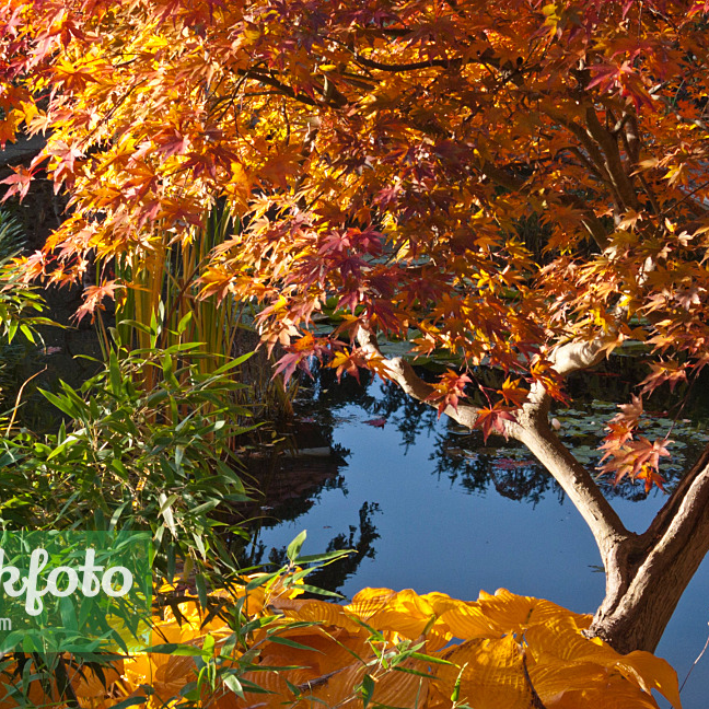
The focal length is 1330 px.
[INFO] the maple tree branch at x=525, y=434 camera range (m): 2.65
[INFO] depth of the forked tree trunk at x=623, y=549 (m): 2.59
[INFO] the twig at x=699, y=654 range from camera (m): 2.78
